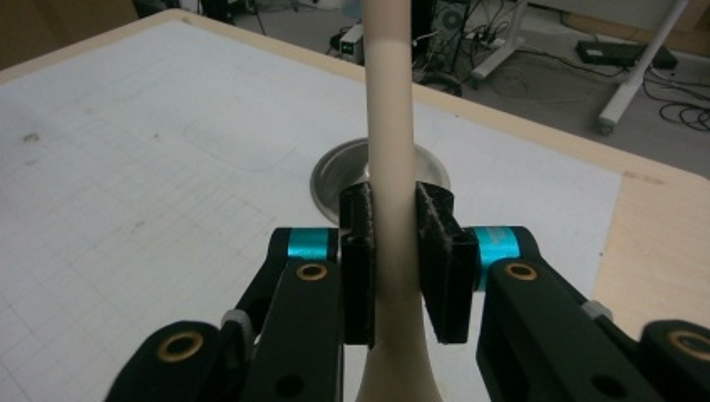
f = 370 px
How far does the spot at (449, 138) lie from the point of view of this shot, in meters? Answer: roughly 0.442 meters
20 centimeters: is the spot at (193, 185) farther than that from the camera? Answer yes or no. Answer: yes
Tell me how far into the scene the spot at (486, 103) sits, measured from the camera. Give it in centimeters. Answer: roughly 163.0 centimeters
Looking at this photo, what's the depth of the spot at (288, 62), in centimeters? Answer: roughly 57.9 centimeters
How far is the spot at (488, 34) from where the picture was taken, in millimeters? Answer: roughly 2028 millimeters
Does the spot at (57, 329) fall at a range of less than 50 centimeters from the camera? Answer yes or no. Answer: yes
